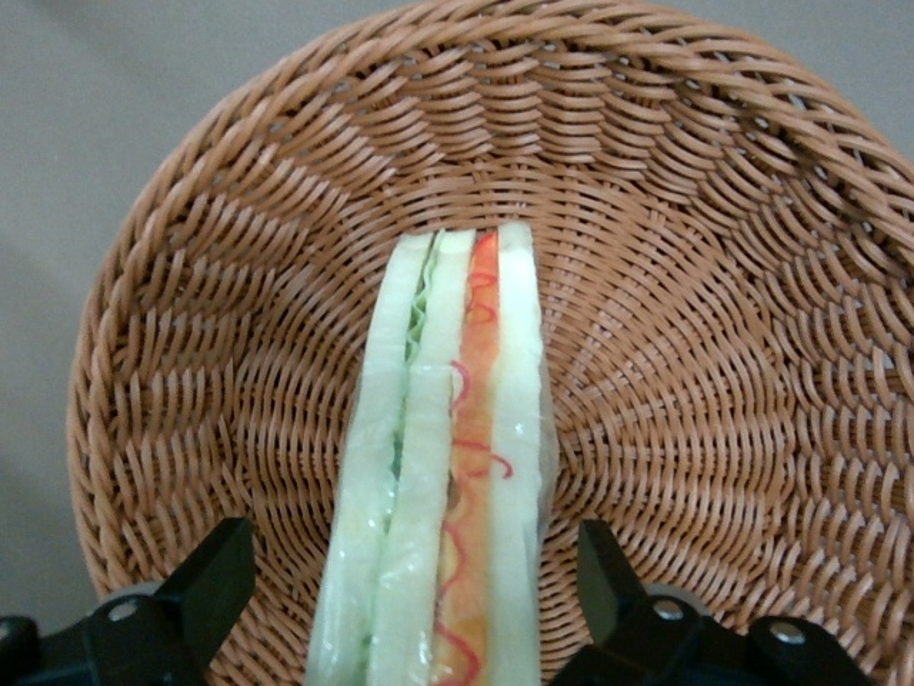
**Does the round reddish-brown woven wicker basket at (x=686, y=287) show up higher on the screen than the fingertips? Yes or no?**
yes

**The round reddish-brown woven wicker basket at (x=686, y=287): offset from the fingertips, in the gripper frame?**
9.4 centimeters right, then 6.8 centimeters up, then 4.8 centimeters forward

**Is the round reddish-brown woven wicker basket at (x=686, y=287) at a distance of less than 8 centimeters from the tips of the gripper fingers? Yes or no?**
no

